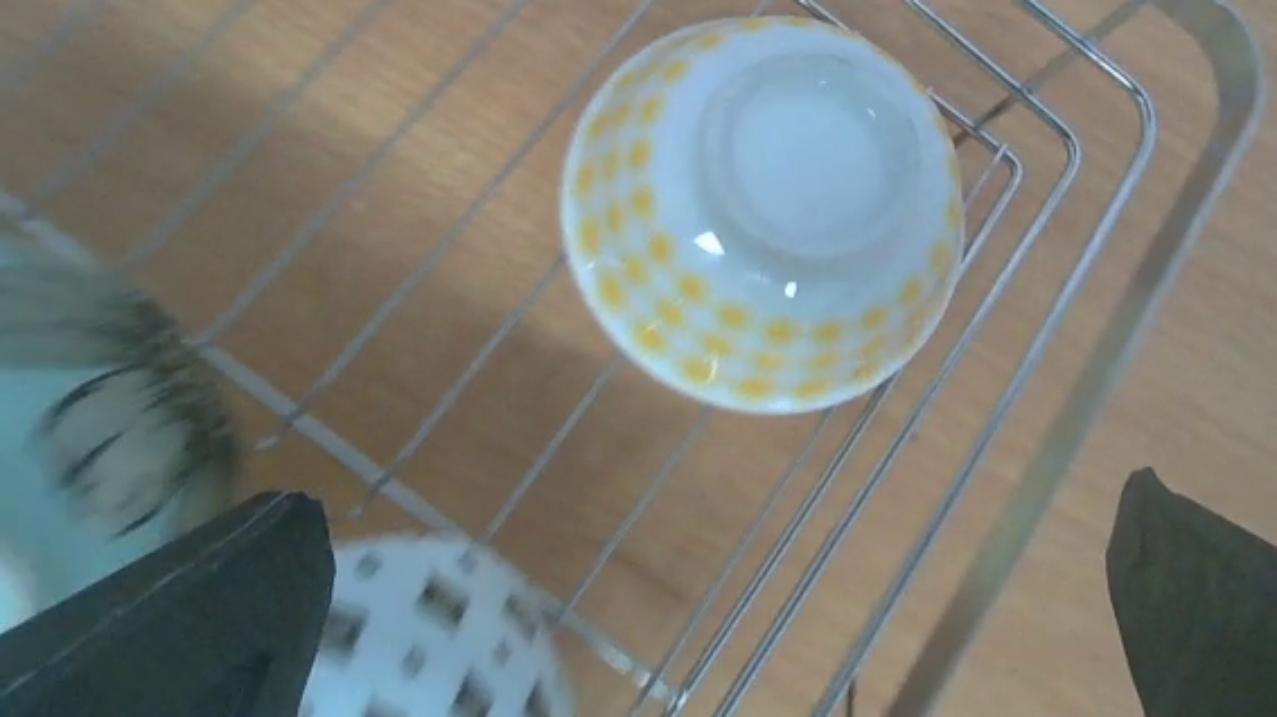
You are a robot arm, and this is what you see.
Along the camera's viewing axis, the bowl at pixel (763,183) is 0.215 m out.
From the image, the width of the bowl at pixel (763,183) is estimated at 0.109 m.
